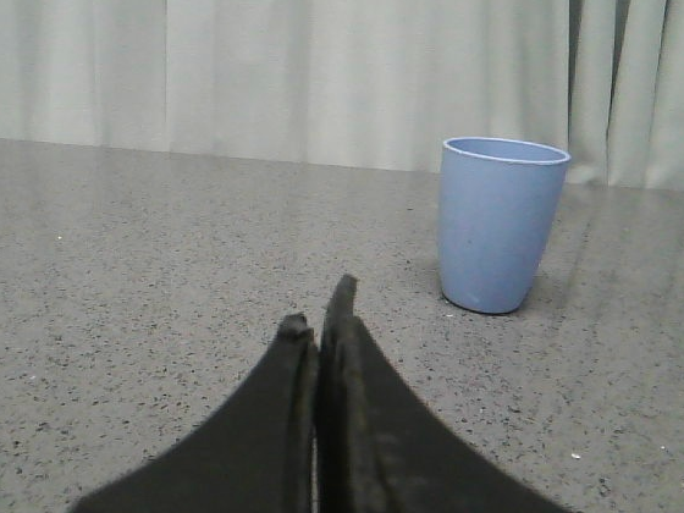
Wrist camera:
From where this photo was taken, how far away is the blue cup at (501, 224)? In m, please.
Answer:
0.365 meters
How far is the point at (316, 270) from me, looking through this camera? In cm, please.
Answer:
44.6 centimeters
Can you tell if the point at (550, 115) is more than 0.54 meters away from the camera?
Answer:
yes
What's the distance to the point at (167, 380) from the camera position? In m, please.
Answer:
0.298 meters
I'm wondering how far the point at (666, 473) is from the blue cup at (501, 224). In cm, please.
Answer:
15.5 centimeters
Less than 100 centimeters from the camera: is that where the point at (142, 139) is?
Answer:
yes
